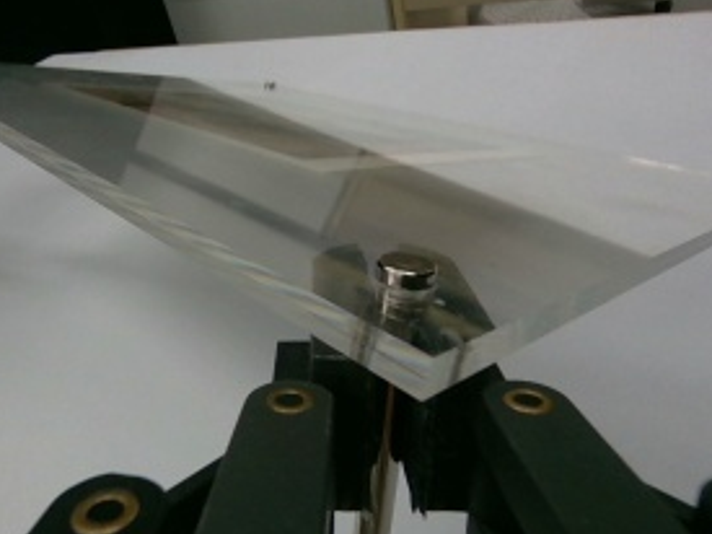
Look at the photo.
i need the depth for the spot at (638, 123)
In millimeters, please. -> About 298 millimetres.
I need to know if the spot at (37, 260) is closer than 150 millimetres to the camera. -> no
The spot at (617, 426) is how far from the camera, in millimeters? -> About 169 millimetres.
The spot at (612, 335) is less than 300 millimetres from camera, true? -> yes
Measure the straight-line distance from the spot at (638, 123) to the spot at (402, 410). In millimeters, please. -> About 270 millimetres apart.
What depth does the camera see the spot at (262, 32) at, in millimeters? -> The camera is 1629 millimetres from the spot at (262, 32).
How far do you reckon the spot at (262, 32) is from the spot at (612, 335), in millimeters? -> Looks like 1638 millimetres.
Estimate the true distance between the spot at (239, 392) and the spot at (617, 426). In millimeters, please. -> They're about 125 millimetres apart.
